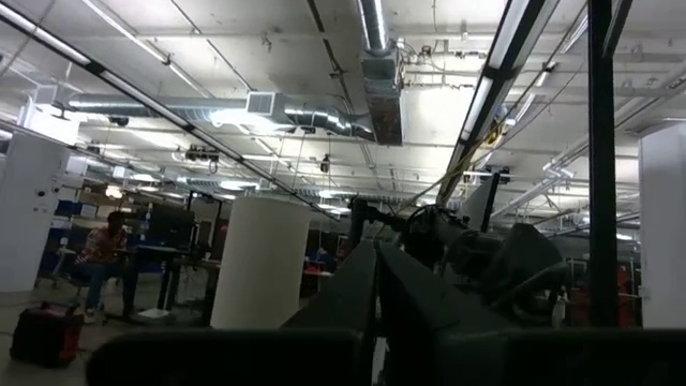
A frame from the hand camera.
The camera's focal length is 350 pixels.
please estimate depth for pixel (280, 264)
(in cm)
Depth: 62.9 cm.
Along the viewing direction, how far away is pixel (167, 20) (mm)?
Around 2943 mm.
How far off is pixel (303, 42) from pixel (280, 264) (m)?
Roughly 2.840 m in a straight line.
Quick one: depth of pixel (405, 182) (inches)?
It's roughly 214.5 in from the lens.
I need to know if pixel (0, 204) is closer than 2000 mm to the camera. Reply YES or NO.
NO
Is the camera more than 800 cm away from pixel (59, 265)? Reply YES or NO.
NO
